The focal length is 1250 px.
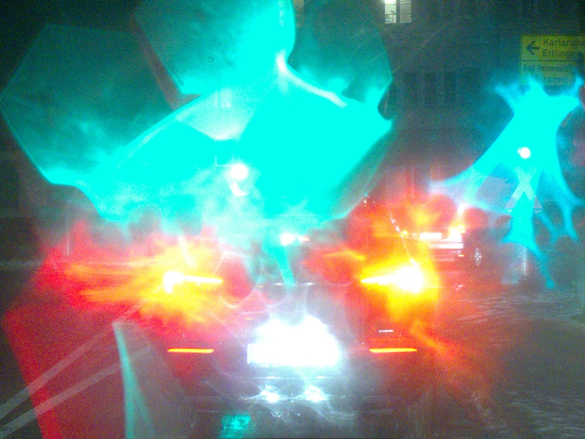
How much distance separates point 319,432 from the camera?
720 centimetres

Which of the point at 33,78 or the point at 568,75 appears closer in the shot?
the point at 568,75

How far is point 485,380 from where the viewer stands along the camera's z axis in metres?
10.3

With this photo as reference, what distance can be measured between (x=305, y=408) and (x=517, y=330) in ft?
24.8

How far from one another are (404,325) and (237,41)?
42.6 m

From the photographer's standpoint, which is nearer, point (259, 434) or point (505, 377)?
point (259, 434)

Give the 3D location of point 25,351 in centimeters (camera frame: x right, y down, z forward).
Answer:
(-289, 141, 1359)

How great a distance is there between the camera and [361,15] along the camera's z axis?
4815cm

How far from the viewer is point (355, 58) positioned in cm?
4813

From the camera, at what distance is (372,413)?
23.6 feet

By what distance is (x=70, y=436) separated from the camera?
27.5 ft

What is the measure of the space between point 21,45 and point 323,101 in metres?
22.1

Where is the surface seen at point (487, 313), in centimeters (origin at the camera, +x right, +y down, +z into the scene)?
(261, 125, 1675)

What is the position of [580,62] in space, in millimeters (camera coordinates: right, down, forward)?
(5770, -3135, 25017)

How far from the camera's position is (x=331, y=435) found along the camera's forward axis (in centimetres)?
718

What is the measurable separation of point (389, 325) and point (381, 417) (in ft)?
1.74

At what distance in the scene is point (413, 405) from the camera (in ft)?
23.8

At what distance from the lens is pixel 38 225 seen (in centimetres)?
4786

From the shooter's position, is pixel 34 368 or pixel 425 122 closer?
pixel 34 368

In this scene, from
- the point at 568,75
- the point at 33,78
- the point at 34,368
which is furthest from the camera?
the point at 33,78

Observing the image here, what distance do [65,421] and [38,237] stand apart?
129 ft

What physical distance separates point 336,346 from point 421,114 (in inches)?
1608

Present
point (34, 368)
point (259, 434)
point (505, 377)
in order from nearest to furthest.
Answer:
point (259, 434) < point (505, 377) < point (34, 368)
